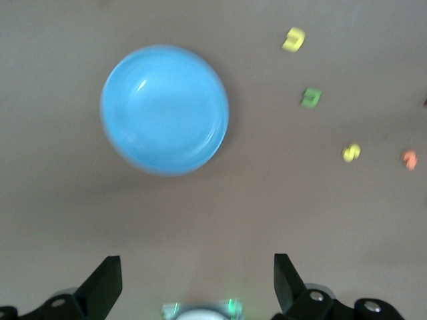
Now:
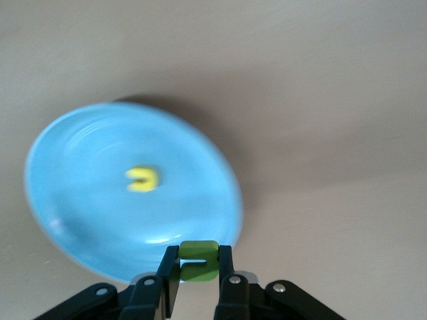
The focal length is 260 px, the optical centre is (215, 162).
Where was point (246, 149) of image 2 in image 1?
[234, 86]
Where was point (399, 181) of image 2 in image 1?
[318, 111]
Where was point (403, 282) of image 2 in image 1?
[323, 182]
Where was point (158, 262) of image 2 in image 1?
[173, 160]
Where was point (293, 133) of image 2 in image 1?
[260, 78]
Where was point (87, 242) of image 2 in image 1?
[129, 143]
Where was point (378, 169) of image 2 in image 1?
[306, 103]
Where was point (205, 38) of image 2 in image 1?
[216, 19]
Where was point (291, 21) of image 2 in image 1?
[261, 14]
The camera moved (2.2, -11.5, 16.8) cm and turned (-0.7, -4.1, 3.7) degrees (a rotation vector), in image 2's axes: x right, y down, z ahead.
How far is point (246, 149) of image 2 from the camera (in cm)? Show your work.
Same point in image 1: (234, 86)
Lens distortion: small
Without the rotation = (234, 86) rotated by (0.7, 4.1, -3.7) degrees = (248, 80)
Shift in y = 80 − 149 = -69 px
Pixels from centre = 80 − 162 = -82 px
Depth = (focal length × move down − pixels from centre × move ahead) / shift = (260 × (-11.5) − (-82) × 16.8) / (-69) = (-2990 − (-1377.6)) / (-69) = -1612.4 / (-69) = 23.4 cm
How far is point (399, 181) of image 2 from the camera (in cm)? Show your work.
Same point in image 1: (318, 111)
Lens distortion: small
Without the rotation = (318, 111) rotated by (0.7, 4.1, -3.7) degrees = (337, 99)
Shift in y = 99 − 181 = -82 px
Pixels from centre = 99 − 162 = -63 px
Depth = (focal length × move down − pixels from centre × move ahead) / shift = (260 × (-11.5) − (-63) × 16.8) / (-82) = (-2990 − (-1058.4)) / (-82) = -1931.6 / (-82) = 23.6 cm
